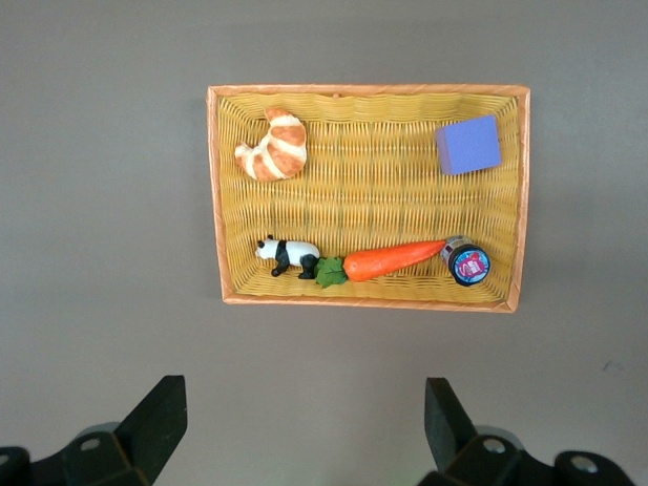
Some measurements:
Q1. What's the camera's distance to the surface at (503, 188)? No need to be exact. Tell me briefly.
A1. 52cm, roughly.

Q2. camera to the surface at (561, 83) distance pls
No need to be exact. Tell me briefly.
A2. Looks like 53cm.

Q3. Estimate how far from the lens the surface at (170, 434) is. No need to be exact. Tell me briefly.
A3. Approximately 14cm.

